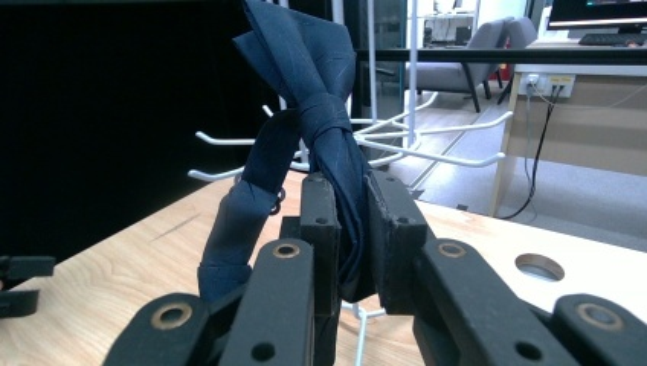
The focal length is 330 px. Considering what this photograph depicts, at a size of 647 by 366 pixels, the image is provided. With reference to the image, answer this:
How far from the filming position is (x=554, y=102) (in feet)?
3.969

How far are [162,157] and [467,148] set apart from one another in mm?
1927

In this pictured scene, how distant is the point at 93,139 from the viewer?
99.9 centimetres

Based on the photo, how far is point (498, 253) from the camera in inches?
15.95

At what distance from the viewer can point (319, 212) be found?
0.079 metres

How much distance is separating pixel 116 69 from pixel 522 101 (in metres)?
1.432

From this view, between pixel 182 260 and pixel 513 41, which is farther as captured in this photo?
pixel 513 41

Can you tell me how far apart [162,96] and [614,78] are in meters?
1.531

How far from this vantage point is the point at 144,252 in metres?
0.466

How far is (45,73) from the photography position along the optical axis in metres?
0.876

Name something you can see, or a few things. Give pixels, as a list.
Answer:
- bow tie (328,138)

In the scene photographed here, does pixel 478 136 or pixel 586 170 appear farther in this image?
pixel 478 136

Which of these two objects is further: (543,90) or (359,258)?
(543,90)

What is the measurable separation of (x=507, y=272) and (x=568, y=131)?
3.765ft

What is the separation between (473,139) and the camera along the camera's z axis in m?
2.427

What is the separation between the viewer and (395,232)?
0.074 m

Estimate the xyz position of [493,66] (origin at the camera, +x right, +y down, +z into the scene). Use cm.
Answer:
(172.4, -117.5, 332.8)

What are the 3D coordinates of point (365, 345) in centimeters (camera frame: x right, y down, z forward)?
(4.0, 15.2, 30.9)
